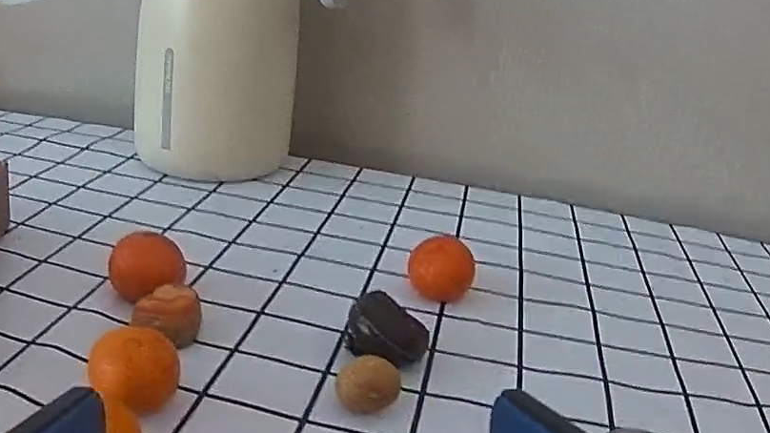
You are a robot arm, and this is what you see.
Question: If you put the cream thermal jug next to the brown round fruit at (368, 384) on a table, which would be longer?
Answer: The cream thermal jug

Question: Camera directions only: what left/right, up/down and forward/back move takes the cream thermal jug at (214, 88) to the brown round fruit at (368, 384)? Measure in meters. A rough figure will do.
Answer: 0.09 metres right, 0.18 metres down and 0.23 metres back

